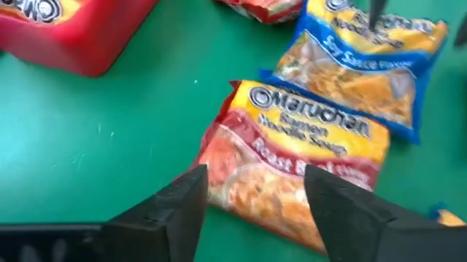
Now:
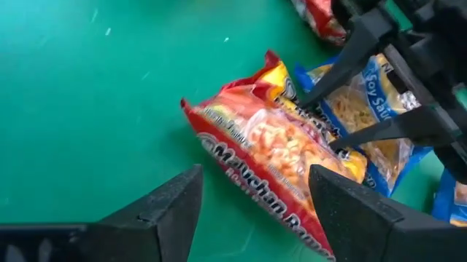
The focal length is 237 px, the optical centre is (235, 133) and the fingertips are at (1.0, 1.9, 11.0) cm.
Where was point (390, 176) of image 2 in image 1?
[401, 116]
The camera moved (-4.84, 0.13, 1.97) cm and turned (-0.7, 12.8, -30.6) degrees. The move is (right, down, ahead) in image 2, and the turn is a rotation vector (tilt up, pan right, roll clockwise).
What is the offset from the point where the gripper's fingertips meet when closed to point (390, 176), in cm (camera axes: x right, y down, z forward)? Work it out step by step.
Same point in image 1: (401, 116)
Lens distortion: small
Without the rotation = (401, 116) rotated by (0.7, -12.8, 30.6) degrees = (322, 179)
Disparity in x = 322 − 390 = -68 px
Pixels from centre = 322 − 235 = 87 px
Depth = (focal length × move right − pixels from centre × move ahead) / disparity = (237 × (-4.84) − 87 × 1.97) / (-68) = (-1147.08 − 171.39) / (-68) = -1318.47 / (-68) = 19.4 cm
Right of the camera ≈ 12.9 cm
Down from the camera ≈ 3.6 cm
Offset = (right, down, depth) − fingertips = (12.9, 3.6, 19.4) − (1.0, 1.9, 11.0) = (11.9, 1.7, 8.4) cm
Would closing now pinch that exact spot? no
